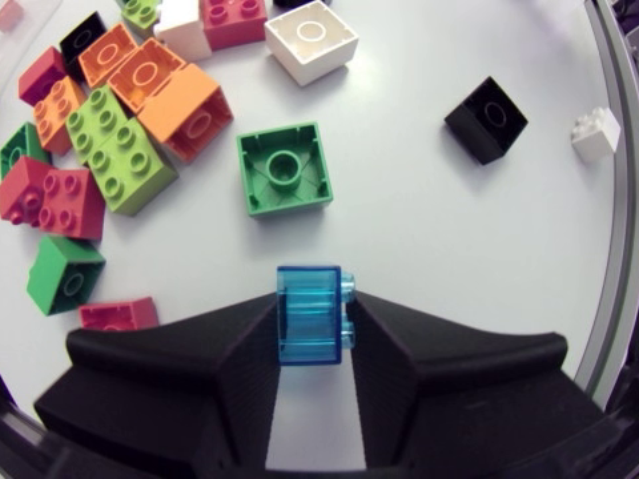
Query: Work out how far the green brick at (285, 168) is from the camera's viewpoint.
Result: 118 millimeters
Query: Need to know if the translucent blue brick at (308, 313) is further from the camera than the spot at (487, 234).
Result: no
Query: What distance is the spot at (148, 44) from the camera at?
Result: 105 millimeters
